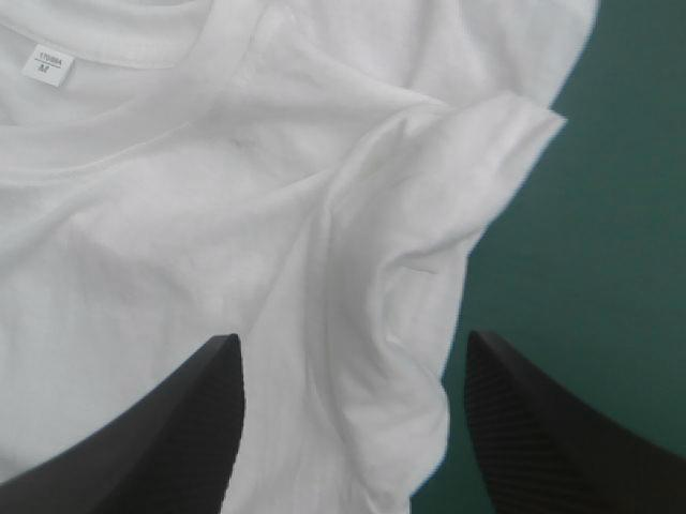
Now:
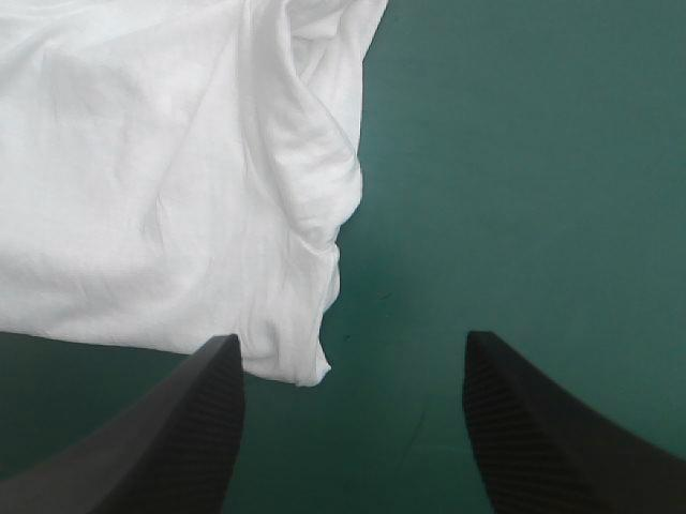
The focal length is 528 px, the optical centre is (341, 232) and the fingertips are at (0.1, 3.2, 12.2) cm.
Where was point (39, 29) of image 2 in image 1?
[66, 199]
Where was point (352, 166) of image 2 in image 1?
[437, 411]
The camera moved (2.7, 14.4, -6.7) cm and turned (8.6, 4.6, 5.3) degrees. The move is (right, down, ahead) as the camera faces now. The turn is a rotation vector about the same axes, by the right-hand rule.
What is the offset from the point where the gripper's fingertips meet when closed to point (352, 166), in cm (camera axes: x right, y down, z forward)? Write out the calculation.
In image 1: (437, 411)
Lens distortion: small
Without the rotation = (437, 411) rotated by (-8.6, -4.6, -5.3) degrees = (419, 493)
Parallax in y = 493 - 166 = 327 px
Pixels from centre = 493 - 232 = 261 px
Depth = (focal length * move down - pixels from centre * move ahead) / parallax = (528 * 14.4 - 261 * (-6.7)) / 327 = (7603.2 - (-1748.7)) / 327 = 9351.9 / 327 = 28.6 cm
Right of the camera = (x - centre x) * depth / focal length = (352 - 341) * 28.6 / 528 = 0.6 cm
Down from the camera = (y - centre y) * depth / focal length = (166 - 232) * 28.6 / 528 = -3.6 cm
Offset = (right, down, depth) - fingertips = (0.6, -3.6, 28.6) - (0.1, 3.2, 12.2) = (0.5, -6.8, 16.4) cm
Between the fingers? no
